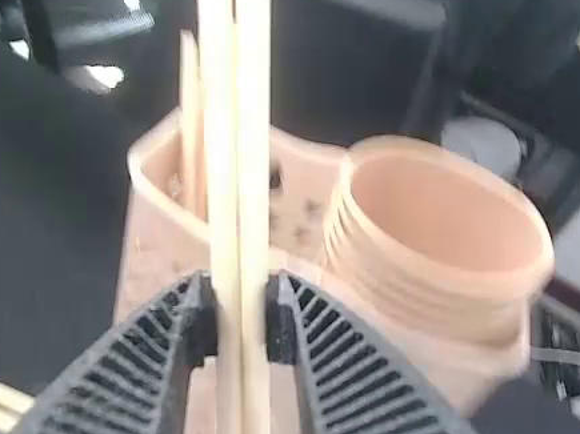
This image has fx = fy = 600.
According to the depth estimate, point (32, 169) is 0.428 meters from the camera.
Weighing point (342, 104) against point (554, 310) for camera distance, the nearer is point (342, 104).
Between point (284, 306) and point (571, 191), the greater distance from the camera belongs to point (571, 191).
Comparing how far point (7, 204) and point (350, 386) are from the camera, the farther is point (7, 204).
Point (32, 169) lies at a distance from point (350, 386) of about 0.384 meters.
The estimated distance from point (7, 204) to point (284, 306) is 0.328 meters.
